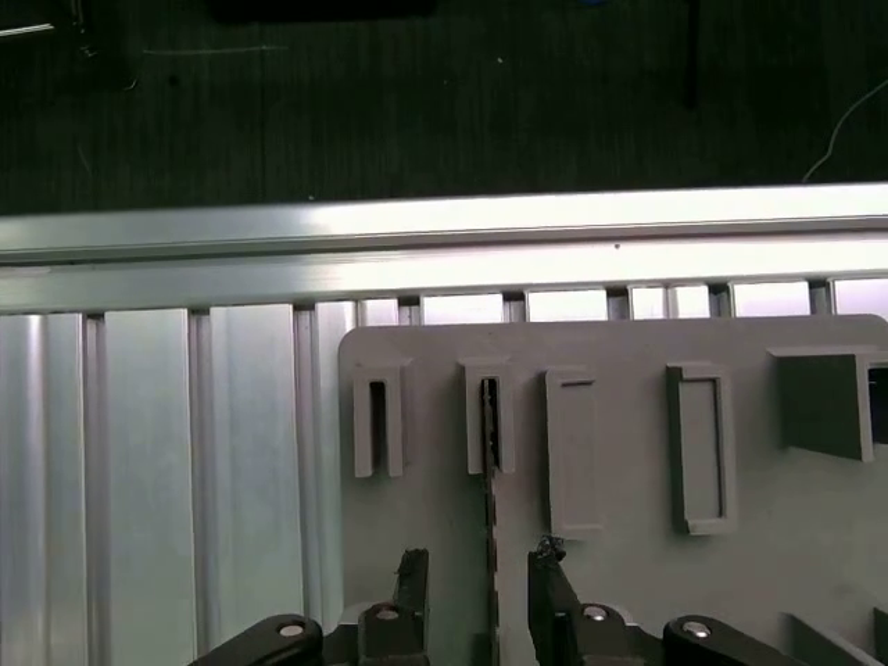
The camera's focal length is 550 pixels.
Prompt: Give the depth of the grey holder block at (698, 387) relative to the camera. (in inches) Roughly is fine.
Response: 8 inches

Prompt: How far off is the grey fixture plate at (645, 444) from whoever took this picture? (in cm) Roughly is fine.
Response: 20 centimeters

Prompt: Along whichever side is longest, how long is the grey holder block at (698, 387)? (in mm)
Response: 59 millimeters

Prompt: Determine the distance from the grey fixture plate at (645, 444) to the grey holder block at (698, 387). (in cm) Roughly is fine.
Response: 3 centimeters

